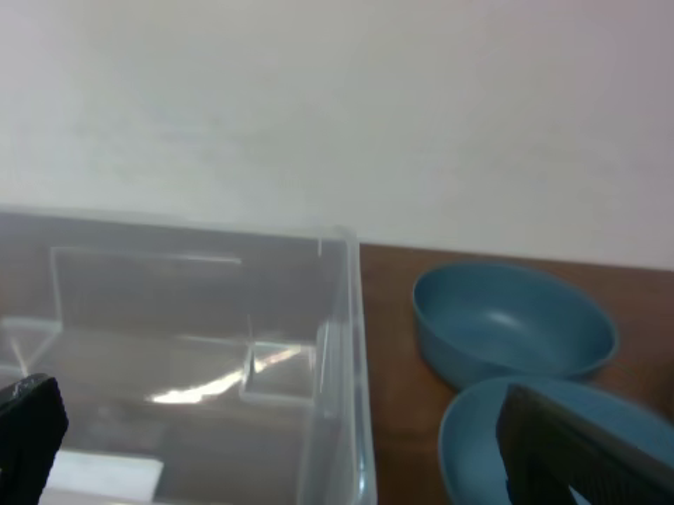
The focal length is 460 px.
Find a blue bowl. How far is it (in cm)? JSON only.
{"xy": [510, 323], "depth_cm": 47.6}
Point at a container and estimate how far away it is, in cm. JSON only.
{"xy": [188, 321], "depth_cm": 44.0}
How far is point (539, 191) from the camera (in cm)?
55.9
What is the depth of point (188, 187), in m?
0.650
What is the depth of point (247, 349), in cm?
43.8
